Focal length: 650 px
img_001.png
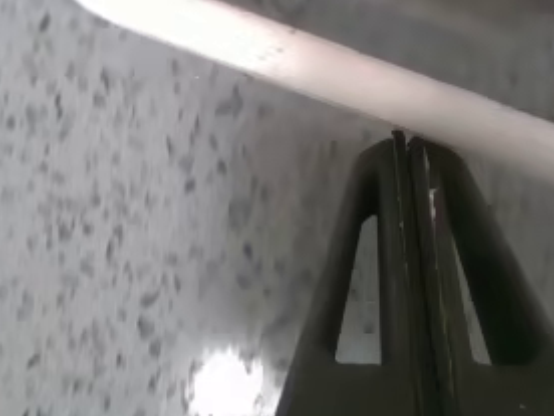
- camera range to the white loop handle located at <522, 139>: 0.106 metres
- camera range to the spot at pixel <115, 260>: 0.159 metres
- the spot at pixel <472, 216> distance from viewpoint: 0.103 metres
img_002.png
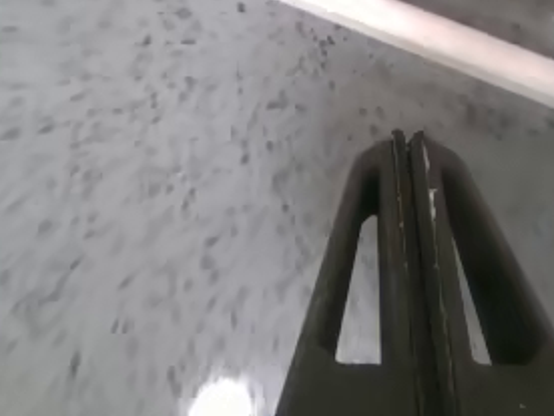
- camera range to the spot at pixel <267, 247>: 0.212 metres
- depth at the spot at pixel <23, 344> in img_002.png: 0.226 metres
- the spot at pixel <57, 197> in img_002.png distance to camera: 0.226 metres
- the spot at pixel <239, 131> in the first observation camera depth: 0.152 metres
